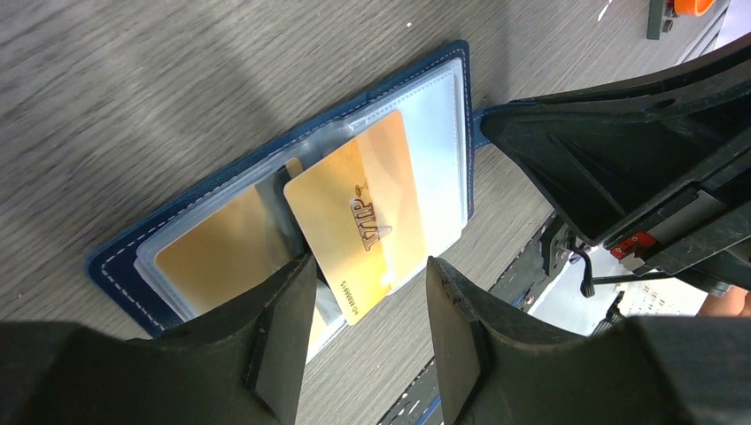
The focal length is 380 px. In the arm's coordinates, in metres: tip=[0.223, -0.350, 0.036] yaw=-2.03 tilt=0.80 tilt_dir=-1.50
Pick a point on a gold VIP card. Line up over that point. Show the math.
Gold VIP card: pixel (359, 221)
Spot straight below the gripper: (349, 249)
Offset right in the image ≈ 0.006 m
Offset up in the image ≈ 0.011 m
Image right, in the arm's axes = (cos(yaw), sin(yaw)) = (cos(-2.03), sin(-2.03)) = (-0.443, -0.896)
Image up, in the arm's axes = (-sin(yaw), cos(yaw)) = (0.896, -0.443)
Move = offset right × image right + offset up × image up = 0.006 × (-0.443, -0.896) + 0.011 × (0.896, -0.443) = (0.007, -0.010) m
Target = tip + move = (0.223, -0.350) + (0.007, -0.010) = (0.230, -0.360) m
Length of the move = √(0.007² + (-0.010)²) = 0.012 m
Already lined up (within 0.02 m)? 0.012 < 0.02, so yes
